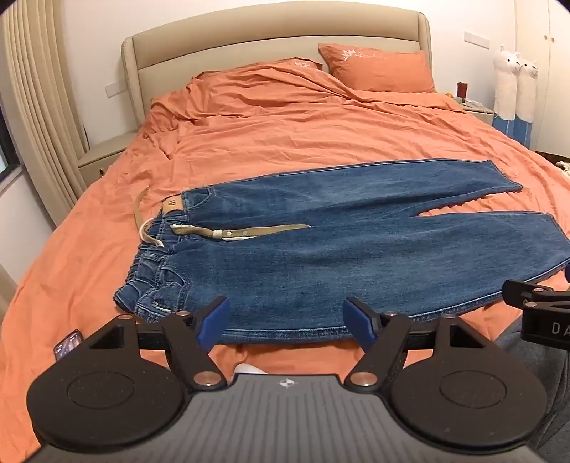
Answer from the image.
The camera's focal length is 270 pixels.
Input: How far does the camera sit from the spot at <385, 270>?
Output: 40.0 cm.
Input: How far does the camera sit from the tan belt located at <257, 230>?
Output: 48.5 cm.
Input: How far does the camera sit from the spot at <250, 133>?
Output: 86.3 cm.
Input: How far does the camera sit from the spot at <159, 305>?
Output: 34.3 cm.
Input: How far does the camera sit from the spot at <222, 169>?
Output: 67.2 cm.
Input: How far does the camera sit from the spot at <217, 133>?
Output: 88.2 cm.
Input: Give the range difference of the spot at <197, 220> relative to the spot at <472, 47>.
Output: -74.2 cm.
